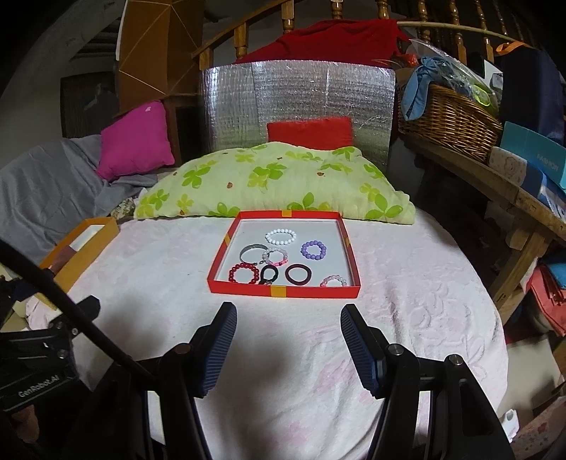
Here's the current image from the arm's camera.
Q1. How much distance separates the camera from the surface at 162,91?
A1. About 71.2 cm

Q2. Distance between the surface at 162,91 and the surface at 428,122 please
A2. About 114.2 cm

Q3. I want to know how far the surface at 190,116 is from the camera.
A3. About 93.2 cm

